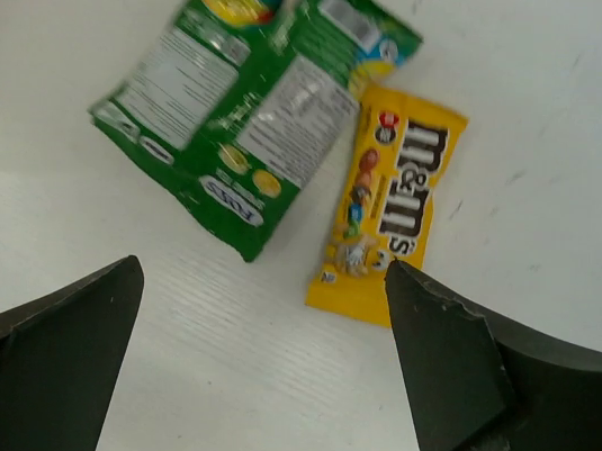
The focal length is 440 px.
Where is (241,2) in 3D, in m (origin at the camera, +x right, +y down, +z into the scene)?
(-0.034, -0.127, 0.247)

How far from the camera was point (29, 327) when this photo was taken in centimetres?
8.3

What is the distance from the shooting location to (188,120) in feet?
0.82

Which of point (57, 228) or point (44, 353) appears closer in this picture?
point (44, 353)

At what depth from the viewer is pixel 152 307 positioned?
288 mm

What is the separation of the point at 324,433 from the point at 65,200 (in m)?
0.23

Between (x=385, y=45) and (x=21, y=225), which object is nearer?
(x=385, y=45)

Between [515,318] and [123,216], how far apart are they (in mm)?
265

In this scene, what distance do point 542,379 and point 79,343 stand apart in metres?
0.10

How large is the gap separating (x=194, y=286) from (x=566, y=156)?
0.25 m

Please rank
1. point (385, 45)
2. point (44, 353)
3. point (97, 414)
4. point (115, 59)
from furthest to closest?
point (115, 59)
point (385, 45)
point (97, 414)
point (44, 353)

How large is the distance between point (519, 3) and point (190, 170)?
8.94 inches

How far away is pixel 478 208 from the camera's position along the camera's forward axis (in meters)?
0.29

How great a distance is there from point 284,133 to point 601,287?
0.749 feet

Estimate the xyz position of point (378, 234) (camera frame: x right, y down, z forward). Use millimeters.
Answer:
(46, 5, 268)

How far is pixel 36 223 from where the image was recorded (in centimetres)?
28.1

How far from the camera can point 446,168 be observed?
0.891 ft

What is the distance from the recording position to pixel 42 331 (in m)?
0.09

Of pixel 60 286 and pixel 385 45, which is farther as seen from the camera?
pixel 60 286

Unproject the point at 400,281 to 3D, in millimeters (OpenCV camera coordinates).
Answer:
(30, 17, 137)

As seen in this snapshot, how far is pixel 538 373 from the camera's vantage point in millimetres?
64

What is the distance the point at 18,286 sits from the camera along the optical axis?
28.5 centimetres

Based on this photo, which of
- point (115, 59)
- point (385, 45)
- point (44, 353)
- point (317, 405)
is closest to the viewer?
point (44, 353)
